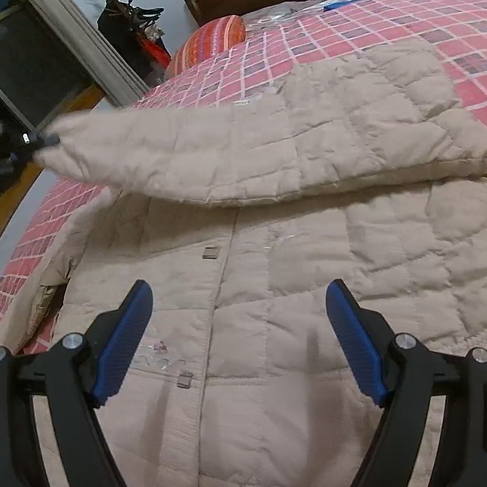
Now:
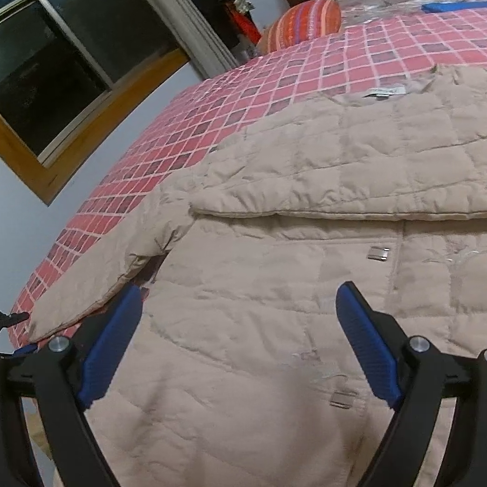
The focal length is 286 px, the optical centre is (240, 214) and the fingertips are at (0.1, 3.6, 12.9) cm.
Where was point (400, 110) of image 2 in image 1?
[235, 115]
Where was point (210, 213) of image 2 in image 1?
[93, 239]
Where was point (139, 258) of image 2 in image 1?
[47, 288]
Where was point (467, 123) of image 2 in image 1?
[302, 117]
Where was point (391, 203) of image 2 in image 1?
[207, 195]
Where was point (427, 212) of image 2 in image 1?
[237, 198]
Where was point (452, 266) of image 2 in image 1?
[269, 253]
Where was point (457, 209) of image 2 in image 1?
[266, 194]
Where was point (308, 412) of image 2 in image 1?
[161, 394]
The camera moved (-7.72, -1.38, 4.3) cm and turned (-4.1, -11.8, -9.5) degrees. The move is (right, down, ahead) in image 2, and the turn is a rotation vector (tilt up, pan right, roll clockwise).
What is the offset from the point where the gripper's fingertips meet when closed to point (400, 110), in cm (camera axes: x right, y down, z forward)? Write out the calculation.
Match in image 1: (235, 115)
Lens distortion: too large to triangulate
Depth ≈ 23.7 cm
Right of the camera ≈ 15.8 cm
Down from the camera ≈ -10.3 cm
From the fingertips = (right, down, depth) − fingertips = (15.8, -10.3, 23.7) − (0.1, 3.6, 12.9) = (15.7, -13.9, 10.8) cm
Between the fingers? no
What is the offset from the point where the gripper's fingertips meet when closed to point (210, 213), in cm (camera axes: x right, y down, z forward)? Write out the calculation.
Match in image 1: (93, 239)
Lens distortion: too large to triangulate
Depth ≈ 29.3 cm
Right of the camera = (x − centre x) × depth / focal length = (210 − 240) × 29.3 / 286 = -3.1 cm
Down from the camera = (y − centre y) × depth / focal length = (213 − 214) × 29.3 / 286 = -0.1 cm
From the fingertips = (right, down, depth) − fingertips = (-3.1, -0.1, 29.3) − (0.1, 3.6, 12.9) = (-3.2, -3.7, 16.4) cm
Between the fingers? no
